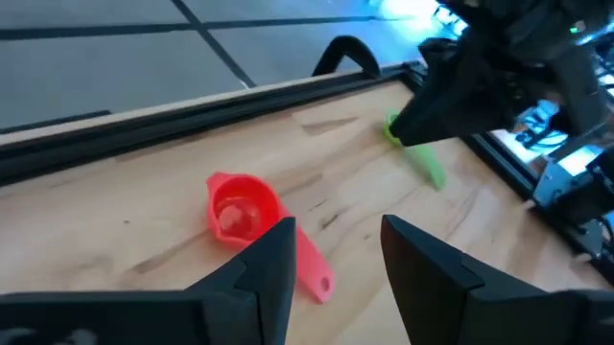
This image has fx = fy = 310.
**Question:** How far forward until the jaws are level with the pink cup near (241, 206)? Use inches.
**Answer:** 6.1

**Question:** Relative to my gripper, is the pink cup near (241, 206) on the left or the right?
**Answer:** left

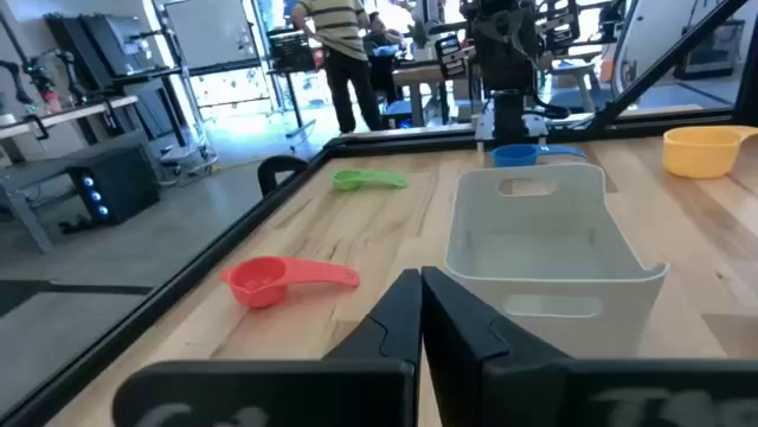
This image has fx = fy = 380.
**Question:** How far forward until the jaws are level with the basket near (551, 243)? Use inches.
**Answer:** 11.3

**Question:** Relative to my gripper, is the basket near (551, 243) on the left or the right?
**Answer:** right

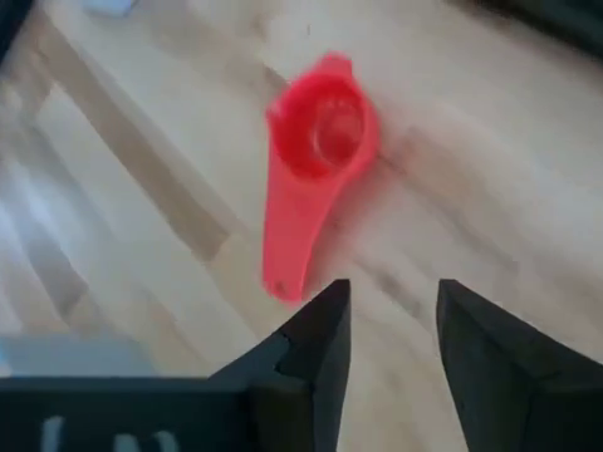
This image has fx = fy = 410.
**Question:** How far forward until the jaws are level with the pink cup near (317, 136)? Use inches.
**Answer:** 5.8

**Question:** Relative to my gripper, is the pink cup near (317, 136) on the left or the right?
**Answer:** left

